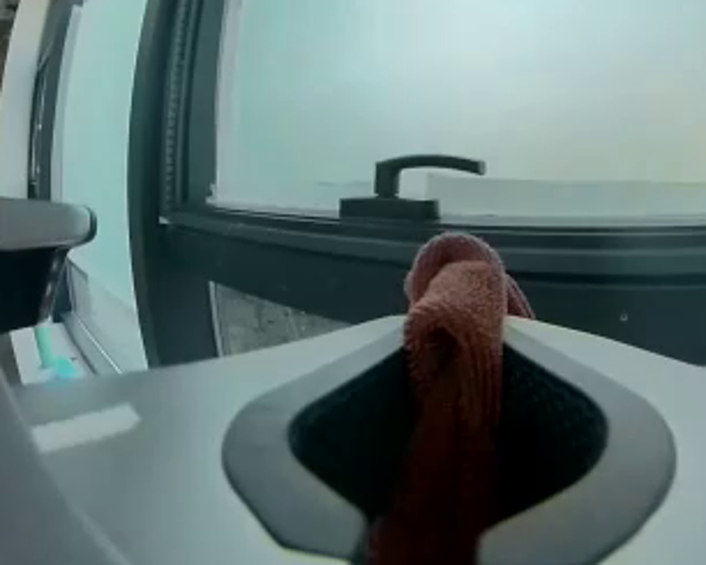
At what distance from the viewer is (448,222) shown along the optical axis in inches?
12.49

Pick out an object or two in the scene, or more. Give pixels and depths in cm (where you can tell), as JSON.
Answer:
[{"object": "dark bottom frame bar", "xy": [534, 254], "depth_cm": 24.5}, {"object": "black window handle", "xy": [393, 178]}, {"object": "cloth", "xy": [446, 427], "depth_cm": 9.8}]

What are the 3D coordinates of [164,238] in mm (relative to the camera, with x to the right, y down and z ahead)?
(-332, -59, 626)

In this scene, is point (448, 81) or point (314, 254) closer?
point (448, 81)

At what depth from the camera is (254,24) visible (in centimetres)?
52.3

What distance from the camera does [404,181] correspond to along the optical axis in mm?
386

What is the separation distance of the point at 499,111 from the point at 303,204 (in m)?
0.304

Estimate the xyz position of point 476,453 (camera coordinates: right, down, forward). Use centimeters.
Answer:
(3.1, 5.0, 9.8)

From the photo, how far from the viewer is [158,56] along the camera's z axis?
0.532 metres

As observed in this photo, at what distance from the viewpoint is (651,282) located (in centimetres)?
20.4

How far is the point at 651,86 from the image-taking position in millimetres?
203

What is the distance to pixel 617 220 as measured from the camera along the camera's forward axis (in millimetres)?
242

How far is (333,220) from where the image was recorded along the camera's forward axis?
1.321 ft

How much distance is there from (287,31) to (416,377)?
575 mm

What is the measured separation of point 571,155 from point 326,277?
0.946ft

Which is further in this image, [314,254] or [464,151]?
[314,254]

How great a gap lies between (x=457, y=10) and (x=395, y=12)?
0.294 feet
